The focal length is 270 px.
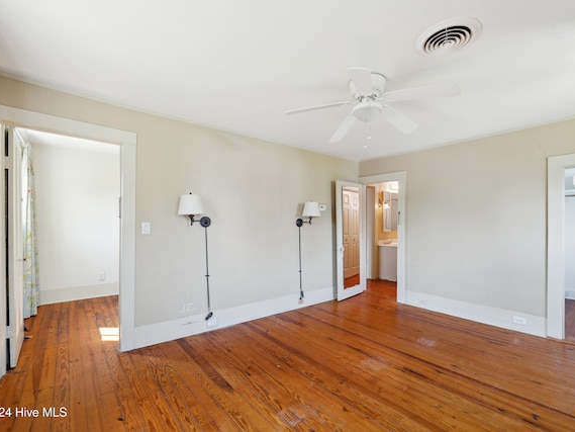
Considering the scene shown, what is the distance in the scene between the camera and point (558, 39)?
1631mm

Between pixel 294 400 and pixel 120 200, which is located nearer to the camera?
pixel 294 400

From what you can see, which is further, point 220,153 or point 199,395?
point 220,153

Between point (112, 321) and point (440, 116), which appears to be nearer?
point (440, 116)

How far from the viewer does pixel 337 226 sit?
4.61 meters

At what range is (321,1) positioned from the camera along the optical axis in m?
1.43

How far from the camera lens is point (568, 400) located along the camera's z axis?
1.93m

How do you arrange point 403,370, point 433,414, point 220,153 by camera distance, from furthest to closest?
point 220,153 > point 403,370 > point 433,414

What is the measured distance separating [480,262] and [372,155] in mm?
2305

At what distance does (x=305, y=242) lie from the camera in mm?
4300

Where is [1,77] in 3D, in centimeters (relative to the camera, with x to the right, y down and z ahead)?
(-228, -111, 227)

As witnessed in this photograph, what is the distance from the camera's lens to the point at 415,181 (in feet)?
13.8

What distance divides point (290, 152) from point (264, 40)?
238cm

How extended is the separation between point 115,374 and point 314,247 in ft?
9.57

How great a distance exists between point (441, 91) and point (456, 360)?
2.41 metres

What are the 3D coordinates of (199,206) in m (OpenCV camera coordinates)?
(-0.96, -0.10, 3.04)

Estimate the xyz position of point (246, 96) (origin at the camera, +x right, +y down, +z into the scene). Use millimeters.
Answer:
(-380, -1113, 2555)

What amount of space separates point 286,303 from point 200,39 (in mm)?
3340

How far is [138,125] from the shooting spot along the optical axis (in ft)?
9.49

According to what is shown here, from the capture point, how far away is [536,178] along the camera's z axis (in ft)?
10.1

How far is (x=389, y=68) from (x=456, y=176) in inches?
98.0

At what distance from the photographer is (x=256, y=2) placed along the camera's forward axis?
1453 mm

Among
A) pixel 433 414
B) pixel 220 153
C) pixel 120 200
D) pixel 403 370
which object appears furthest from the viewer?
pixel 220 153
